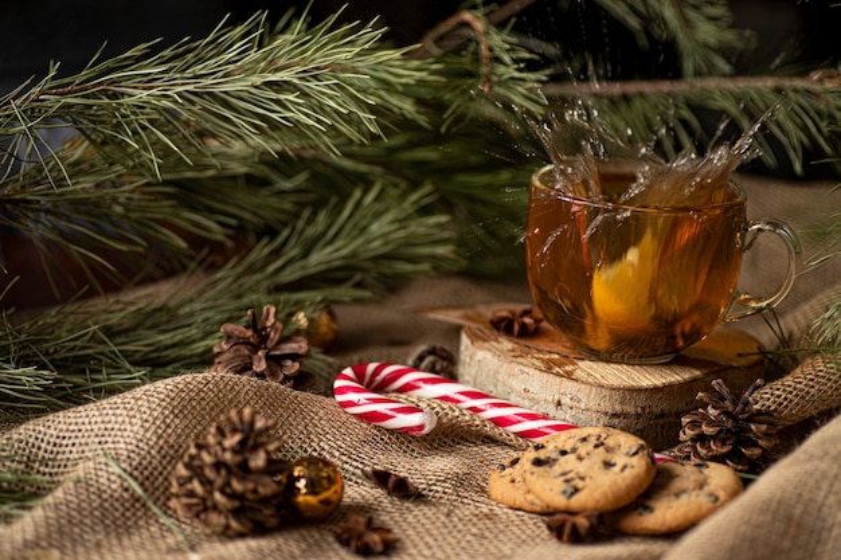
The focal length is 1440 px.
Width-wise, the glass teacup comes in at 8.2 centimeters.
The longest measurement of the chocolate chip cookie at (677, 498) is around 5.1 centimeters.
The estimated width of the pine cone at (231, 477) is 4.1 centimeters.
In the real world, the longest dimension of the glass teacup is about 11.5 centimeters.
